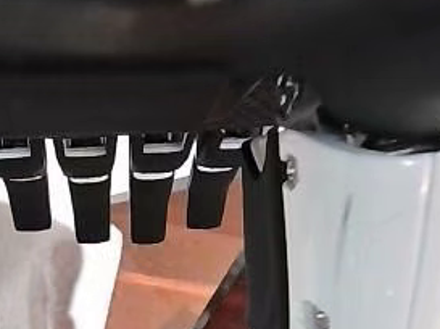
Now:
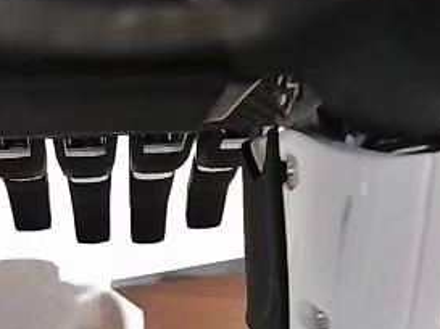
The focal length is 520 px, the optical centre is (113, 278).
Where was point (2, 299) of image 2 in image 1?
out of view
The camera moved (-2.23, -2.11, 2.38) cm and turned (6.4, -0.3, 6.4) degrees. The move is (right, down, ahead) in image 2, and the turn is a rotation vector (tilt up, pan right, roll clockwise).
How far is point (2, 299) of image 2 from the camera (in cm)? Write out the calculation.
Same point in image 1: out of view, so can't triangulate
Depth by eye ≈ 52.8 cm
